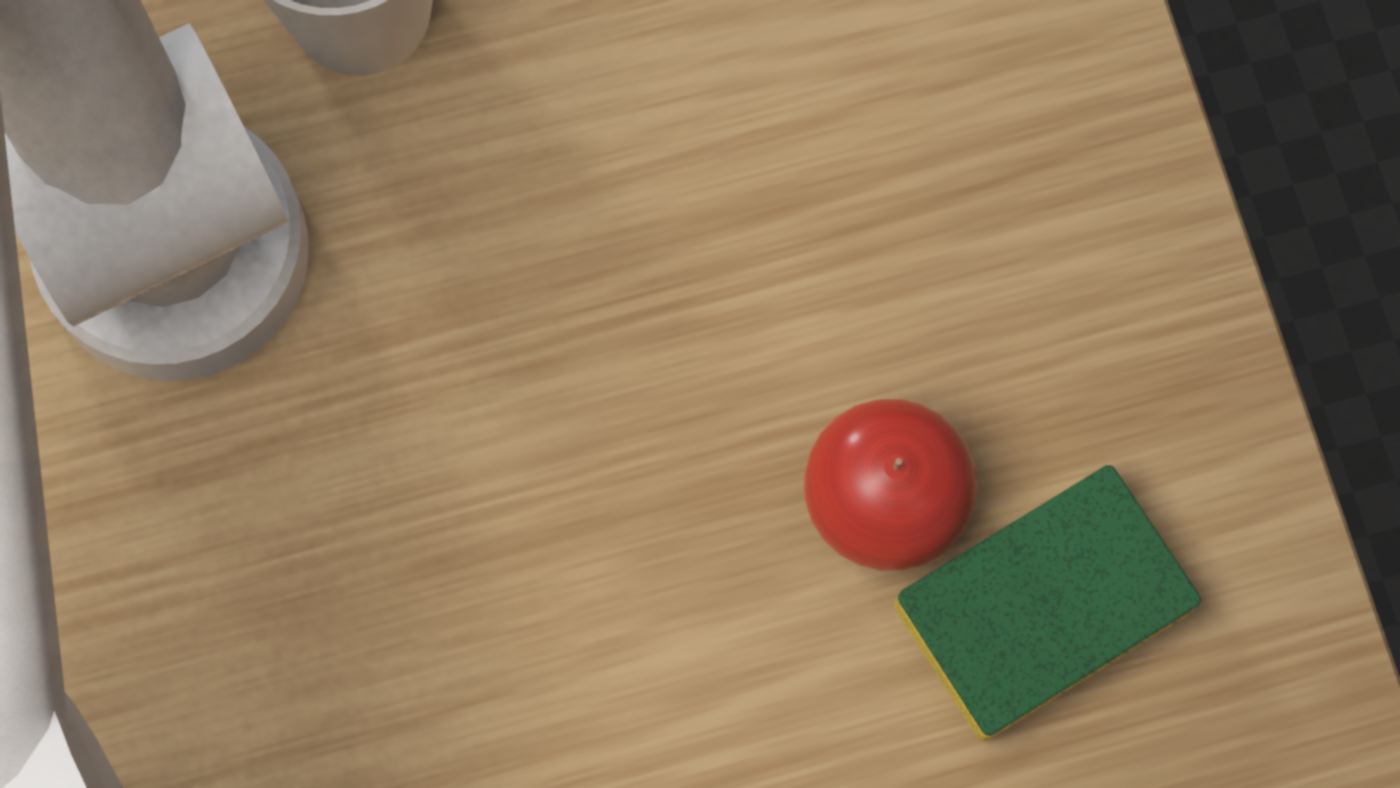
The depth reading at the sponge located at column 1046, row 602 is 110.9 cm.
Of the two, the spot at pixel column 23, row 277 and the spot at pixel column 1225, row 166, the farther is the spot at pixel column 1225, row 166.
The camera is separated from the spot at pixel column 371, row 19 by 110.3 cm.
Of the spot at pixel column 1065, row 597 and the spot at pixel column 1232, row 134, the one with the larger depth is the spot at pixel column 1232, row 134.
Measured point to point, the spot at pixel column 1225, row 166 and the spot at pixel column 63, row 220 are 117.3 cm apart.
